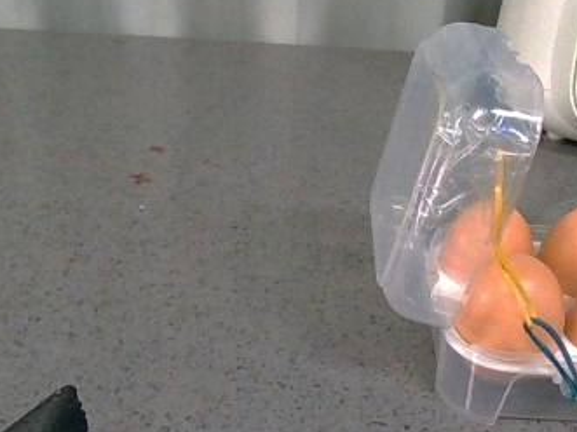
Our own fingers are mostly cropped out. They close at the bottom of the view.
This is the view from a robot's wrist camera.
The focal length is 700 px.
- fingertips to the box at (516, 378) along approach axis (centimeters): 12.5
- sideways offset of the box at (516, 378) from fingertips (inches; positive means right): +2.7
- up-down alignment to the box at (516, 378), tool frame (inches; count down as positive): +3.8
